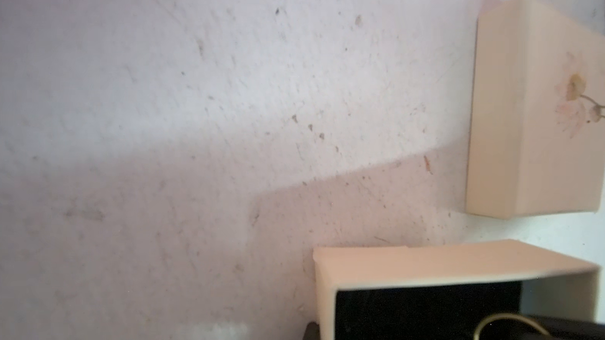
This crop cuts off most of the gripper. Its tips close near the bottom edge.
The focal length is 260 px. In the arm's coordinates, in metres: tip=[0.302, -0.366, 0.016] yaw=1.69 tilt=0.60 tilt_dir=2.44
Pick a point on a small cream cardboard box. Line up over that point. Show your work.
Small cream cardboard box: at (546, 64)
Where the gripper would land: (318, 335)
Offset right in the picture ≈ 0.098 m
Offset up in the picture ≈ 0.101 m
Picture right, in the arm's axes = (cos(yaw), sin(yaw)) = (cos(1.69), sin(1.69)) = (-0.119, 0.993)
Picture up, in the arm's axes = (-sin(yaw), cos(yaw)) = (-0.993, -0.119)
Move = offset right × picture right + offset up × picture up = 0.098 × (-0.119, 0.993) + 0.101 × (-0.993, -0.119) = (-0.112, 0.085) m
Goal = tip + move = (0.302, -0.366) + (-0.112, 0.085) = (0.190, -0.281) m
Length of the move = √((-0.112)² + 0.085²) = 0.141 m
Lined up before moving (within 0.02 m)? 0.141 ≥ 0.02, so no
